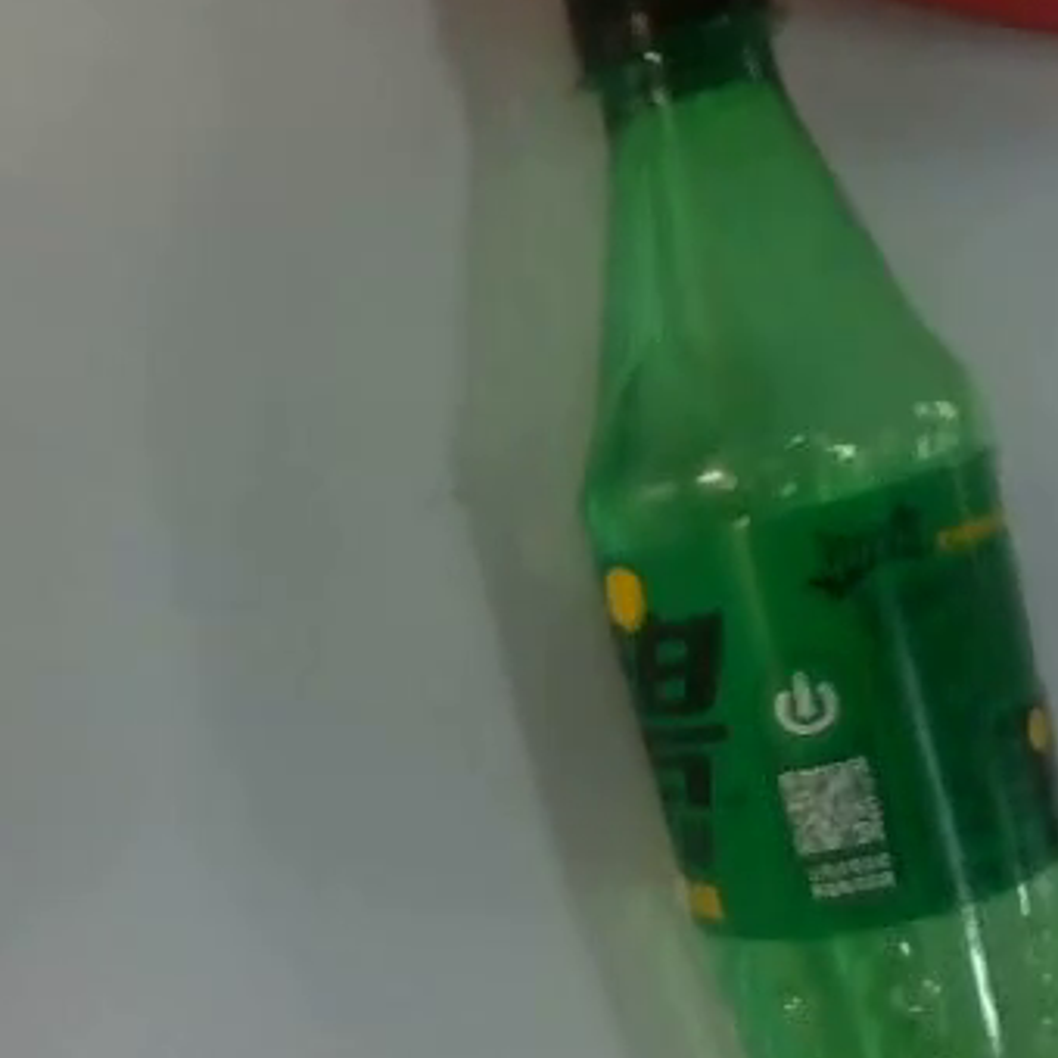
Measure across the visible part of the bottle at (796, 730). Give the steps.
Actual span ≈ 5.6 cm
Edges: (652, 765), (1033, 674)
Span in the image = √((1033 - 652)² + (765 - 674)²) = 392 px
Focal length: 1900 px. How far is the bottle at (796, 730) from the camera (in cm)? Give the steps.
Distance = focal length · actual span / span in the image = 1900 · 5.6 / 392 = 27.1 cm
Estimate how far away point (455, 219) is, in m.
0.306
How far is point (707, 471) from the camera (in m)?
0.273
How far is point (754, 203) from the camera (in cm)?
28.2
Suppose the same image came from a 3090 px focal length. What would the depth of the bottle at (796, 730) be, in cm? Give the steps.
Distance = focal length · actual span / span in the image = 3090 · 5.6 / 392 = 44.1 cm
